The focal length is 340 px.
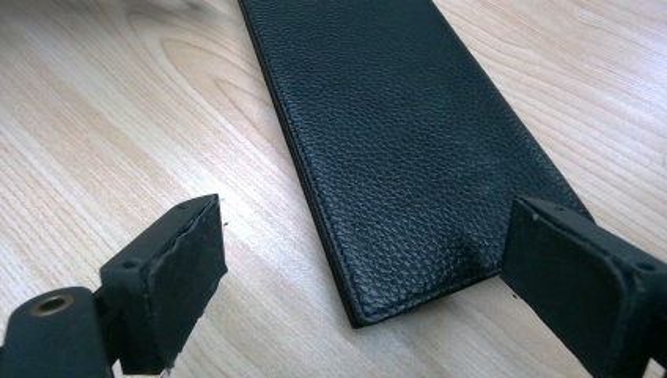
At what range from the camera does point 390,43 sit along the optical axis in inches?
6.75

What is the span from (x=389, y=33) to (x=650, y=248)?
149 millimetres

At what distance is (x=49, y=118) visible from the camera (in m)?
0.14

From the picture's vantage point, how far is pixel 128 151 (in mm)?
140

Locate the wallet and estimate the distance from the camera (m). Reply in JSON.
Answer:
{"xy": [401, 142], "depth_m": 0.135}

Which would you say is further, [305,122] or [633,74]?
[633,74]

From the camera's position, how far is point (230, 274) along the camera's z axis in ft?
0.40

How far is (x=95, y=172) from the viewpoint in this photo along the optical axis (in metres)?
0.14

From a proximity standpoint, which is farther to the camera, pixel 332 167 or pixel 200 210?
pixel 332 167

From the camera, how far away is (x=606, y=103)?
0.577ft

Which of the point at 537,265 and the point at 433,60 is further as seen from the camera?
the point at 433,60

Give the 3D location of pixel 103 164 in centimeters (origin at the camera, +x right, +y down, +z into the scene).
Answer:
(-9.2, -1.0, 13.7)

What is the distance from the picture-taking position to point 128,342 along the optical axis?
60mm

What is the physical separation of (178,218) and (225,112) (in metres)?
0.09

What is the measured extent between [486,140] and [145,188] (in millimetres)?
138

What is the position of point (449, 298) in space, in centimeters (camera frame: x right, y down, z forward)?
(4.0, 3.8, 11.8)

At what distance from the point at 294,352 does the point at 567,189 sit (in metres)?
0.11

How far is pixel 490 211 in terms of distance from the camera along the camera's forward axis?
0.378ft
